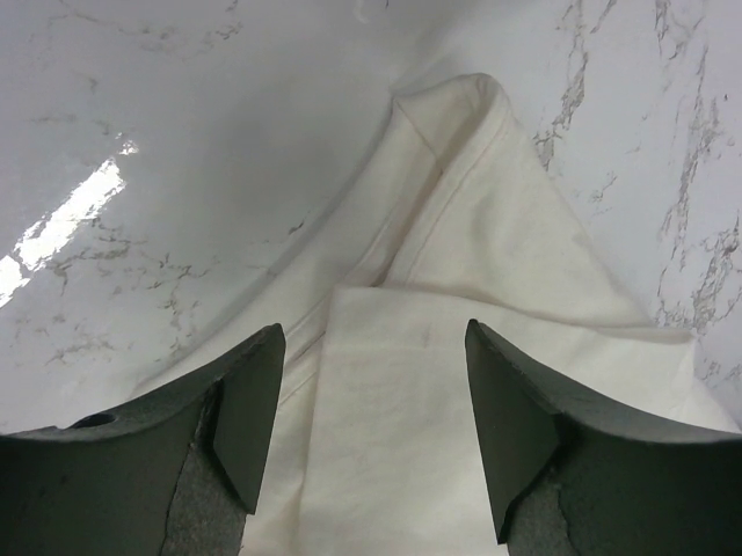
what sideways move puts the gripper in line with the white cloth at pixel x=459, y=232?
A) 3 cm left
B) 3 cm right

B

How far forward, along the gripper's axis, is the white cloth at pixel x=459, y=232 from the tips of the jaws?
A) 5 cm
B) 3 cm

A

